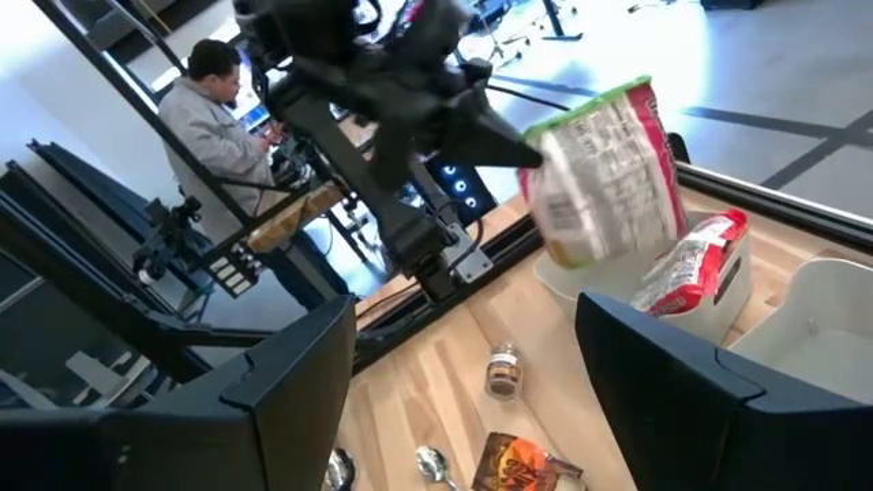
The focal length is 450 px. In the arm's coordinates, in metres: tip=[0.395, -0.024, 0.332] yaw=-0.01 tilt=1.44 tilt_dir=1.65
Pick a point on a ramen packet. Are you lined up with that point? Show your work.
Ramen packet: pixel (602, 190)
Going straight down, the gripper lands: below the picture
Error right in the picture ≈ 0.063 m
Error up in the picture ≈ 0.217 m
Picture right, in the arm's axes = (cos(yaw), sin(yaw)) = (cos(-0.01), sin(-0.01)) = (1.000, -0.010)
Picture up, in the arm's axes = (-sin(yaw), cos(yaw)) = (0.010, 1.000)
Move = error right * picture right + error up * picture up = 0.063 * (1.000, -0.010) + 0.217 * (0.010, 1.000) = (0.065, 0.216) m
Target = tip + move = (0.395, -0.024) + (0.065, 0.216) = (0.460, 0.192) m
Distance to move = sqrt(0.065^2 + 0.216^2) = 0.226 m
Lined up (within 0.02 m)? 0.226 >= 0.02, so no
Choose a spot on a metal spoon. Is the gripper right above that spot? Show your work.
Metal spoon: pixel (431, 461)
Going straight down, the gripper lands: below the picture
Error right in the picture ≈ -0.217 m
Error up in the picture ≈ 0.217 m
Picture right, in the arm's axes = (cos(yaw), sin(yaw)) = (cos(-0.01), sin(-0.01)) = (1.000, -0.010)
Picture up, in the arm's axes = (-sin(yaw), cos(yaw)) = (0.010, 1.000)
Move = error right * picture right + error up * picture up = -0.217 * (1.000, -0.010) + 0.217 * (0.010, 1.000) = (-0.215, 0.219) m
Target = tip + move = (0.395, -0.024) + (-0.215, 0.219) = (0.180, 0.195) m
Distance to move = sqrt((-0.215)^2 + 0.219^2) = 0.307 m
Lined up (within 0.02 m)? 0.307 >= 0.02, so no
